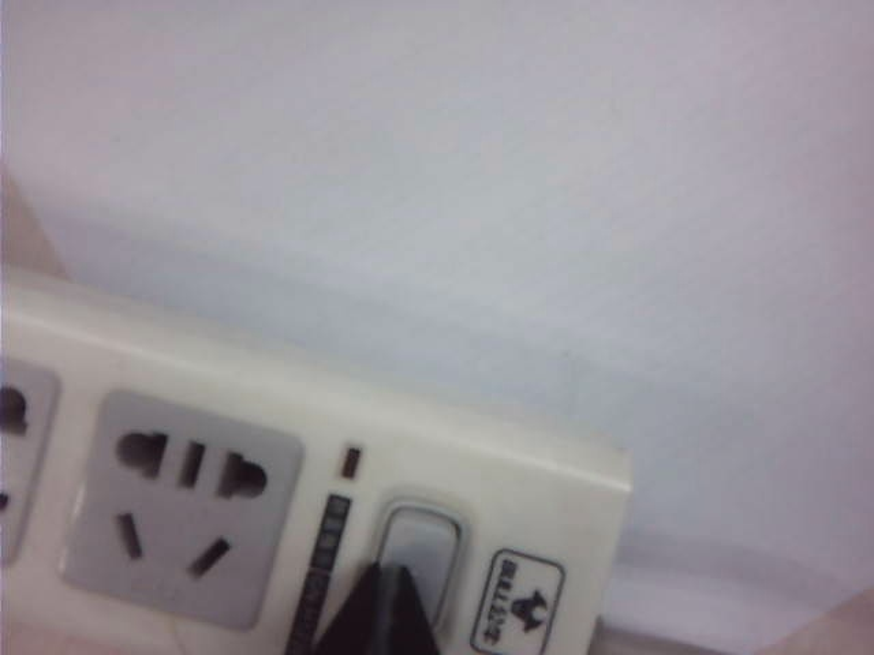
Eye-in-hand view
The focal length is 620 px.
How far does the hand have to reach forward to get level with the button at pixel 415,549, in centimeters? 0.8
